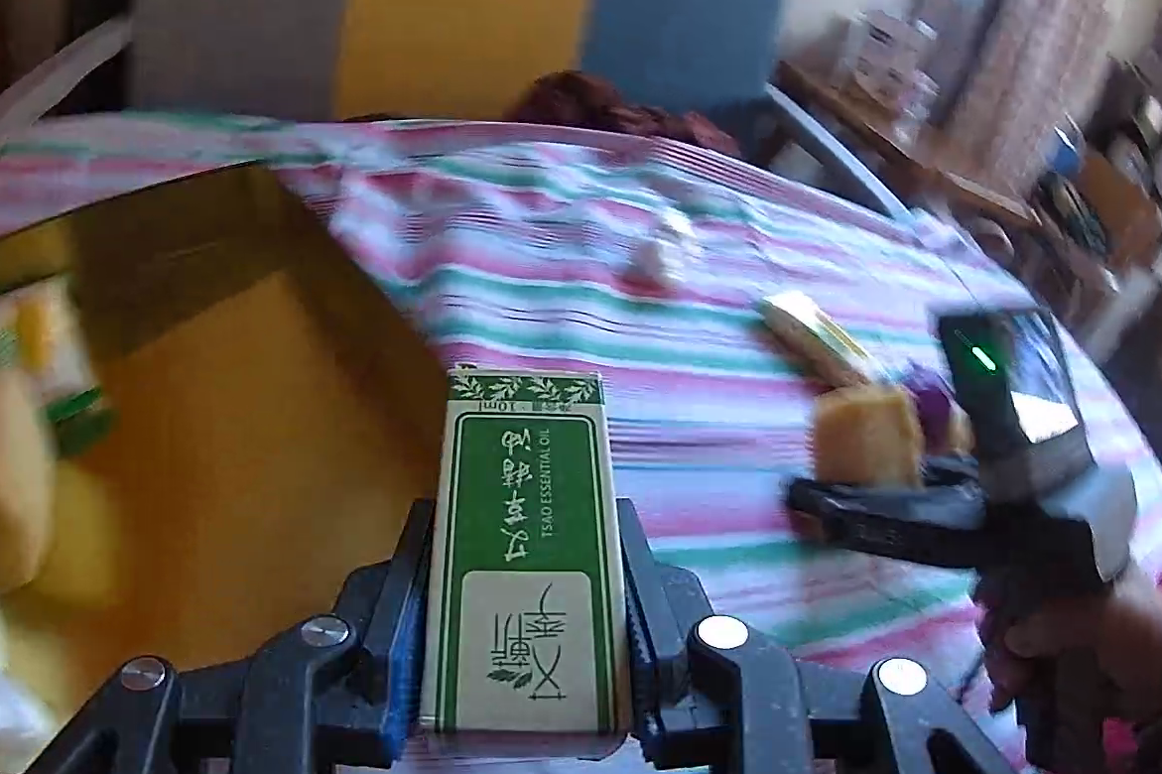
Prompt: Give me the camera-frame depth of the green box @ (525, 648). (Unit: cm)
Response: 7.9 centimeters

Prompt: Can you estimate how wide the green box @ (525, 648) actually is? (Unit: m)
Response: 0.029 meters

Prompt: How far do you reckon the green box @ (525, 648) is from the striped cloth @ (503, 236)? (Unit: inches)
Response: 13.7 inches

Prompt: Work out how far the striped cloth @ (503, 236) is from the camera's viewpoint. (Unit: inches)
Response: 16.0 inches

